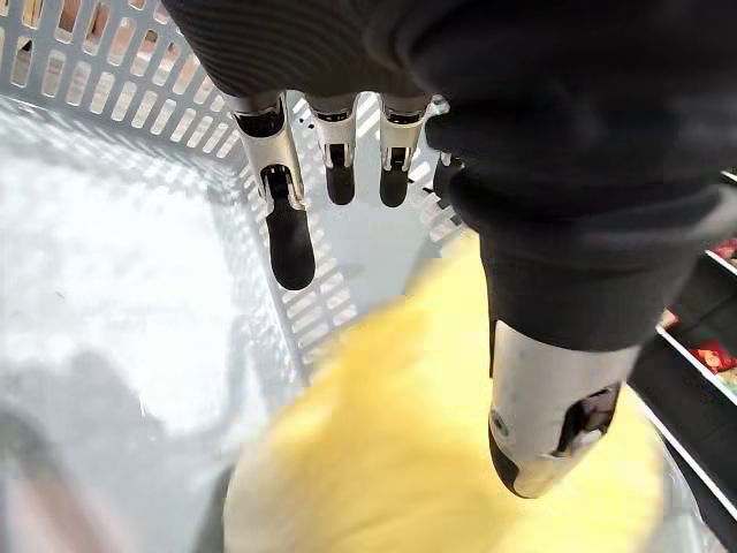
Prompt: If you stretched a string from pixel (x=35, y=39) straight to pixel (x=309, y=346), how long would it be? (Unit: centimetres) A rough figure will do.
Response: Around 26 cm.

Prompt: what depth is pixel (x=199, y=362) at
(Unit: centimetres) A rough figure will do.
Response: It's about 24 cm away.

Prompt: distance pixel (x=199, y=362) and pixel (x=204, y=168)
(Unit: centimetres) A rough figure will do.
Response: Around 19 cm.

Prompt: Quick check: how far is pixel (x=157, y=360) from pixel (x=286, y=63)? (Unit: centimetres) A rough figure will do.
Response: roughly 21 cm

Prompt: What depth would a depth sensor at the camera report for pixel (x=35, y=39)? (Unit: centimetres) A rough figure will do.
Response: Looks like 20 cm.

Prompt: camera to pixel (x=157, y=360) distance pls
(Unit: centimetres) A rough figure will do.
Response: 22 cm from the camera.

Prompt: Say which is nearer to the lens: pixel (x=204, y=168) or pixel (x=286, y=63).
Response: Pixel (x=286, y=63), by the look of it.

